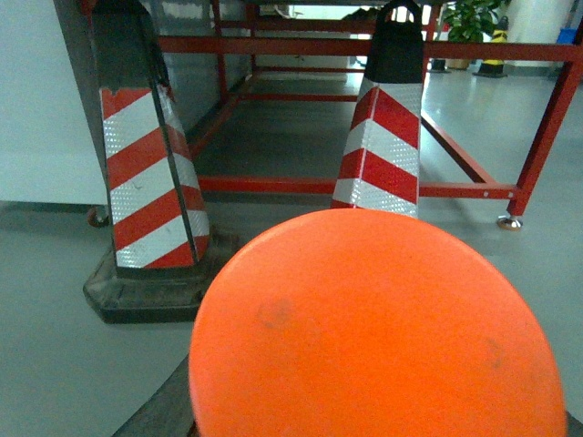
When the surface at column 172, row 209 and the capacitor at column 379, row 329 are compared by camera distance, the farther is the surface at column 172, row 209.
